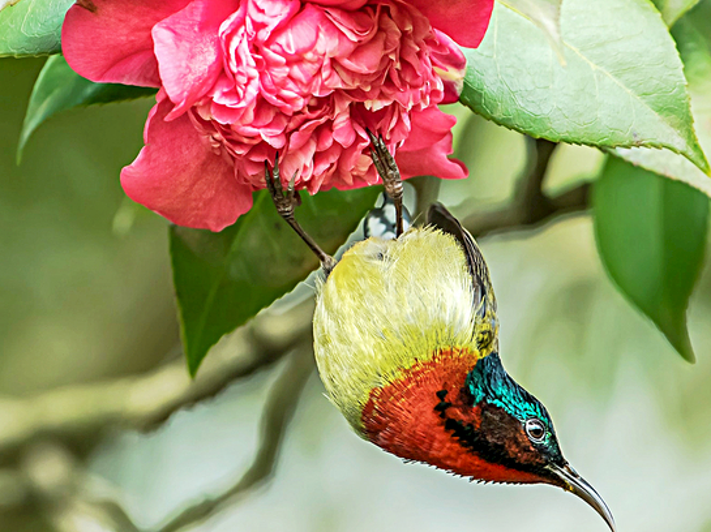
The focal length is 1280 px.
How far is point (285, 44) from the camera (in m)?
0.198
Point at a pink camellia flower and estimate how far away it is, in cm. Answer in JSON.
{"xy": [272, 71], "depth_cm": 19.9}
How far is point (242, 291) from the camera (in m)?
0.288
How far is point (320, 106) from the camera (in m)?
0.207
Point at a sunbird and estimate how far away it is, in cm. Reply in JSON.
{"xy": [427, 350], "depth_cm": 23.8}
